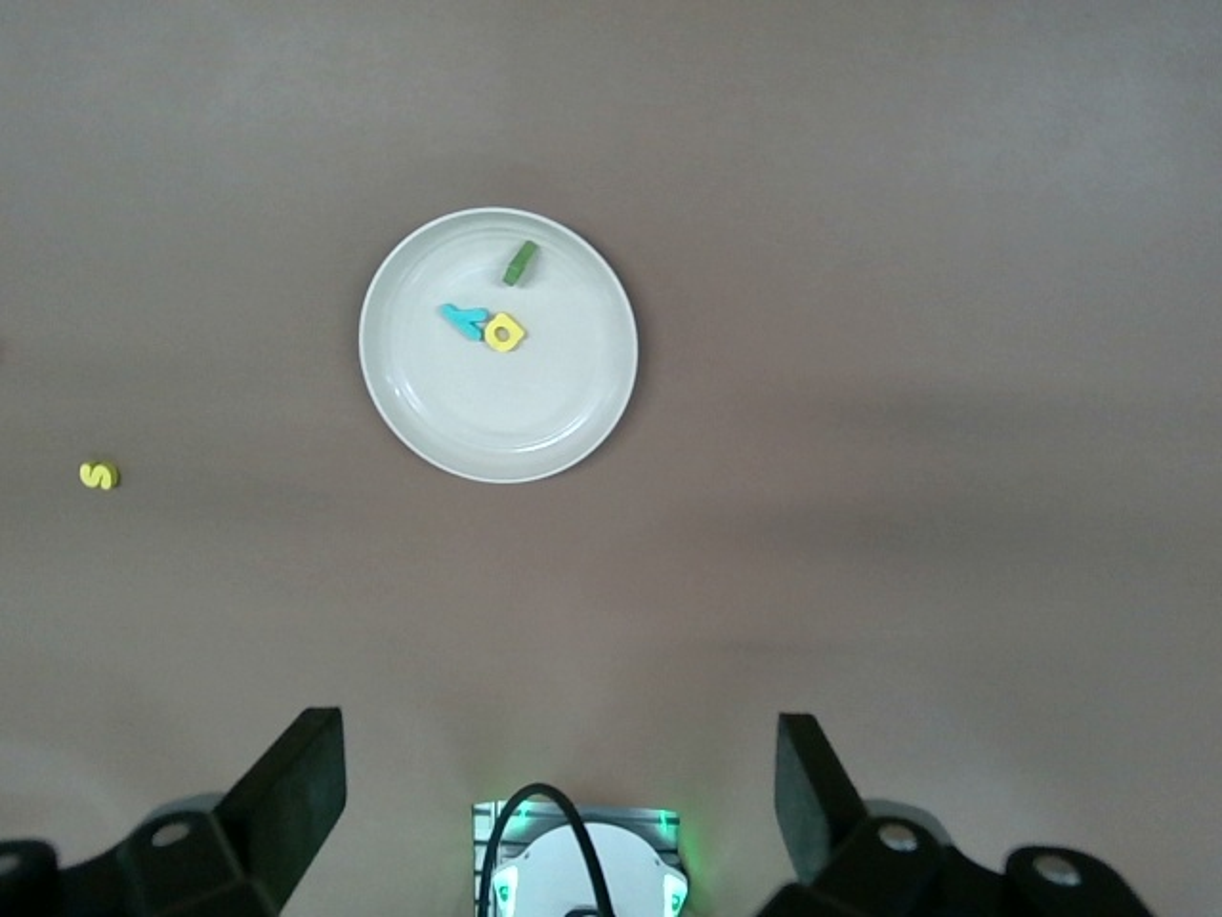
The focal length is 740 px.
width of the plate at (489, 415) in scene: 19.8 cm
depth of the plate at (489, 415): 56.4 cm
